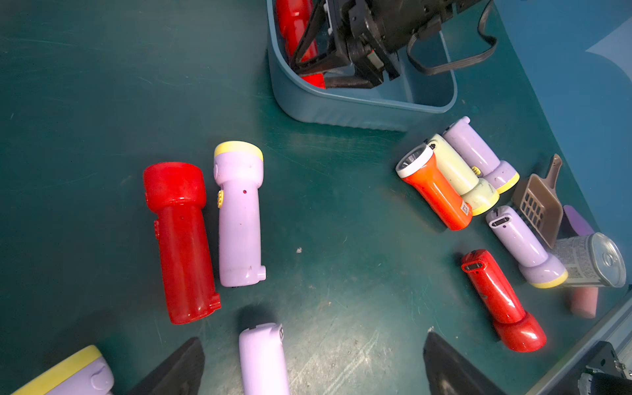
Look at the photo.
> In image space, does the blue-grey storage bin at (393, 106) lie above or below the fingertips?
above
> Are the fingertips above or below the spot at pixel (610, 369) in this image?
above
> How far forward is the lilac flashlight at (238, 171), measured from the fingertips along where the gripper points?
roughly 11.9 cm
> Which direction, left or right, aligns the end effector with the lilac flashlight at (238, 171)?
left
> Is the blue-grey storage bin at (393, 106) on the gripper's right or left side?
right
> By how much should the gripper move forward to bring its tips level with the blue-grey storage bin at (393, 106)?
roughly 19.6 cm
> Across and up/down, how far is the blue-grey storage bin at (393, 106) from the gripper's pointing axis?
right by 8.7 cm; up by 7.0 cm
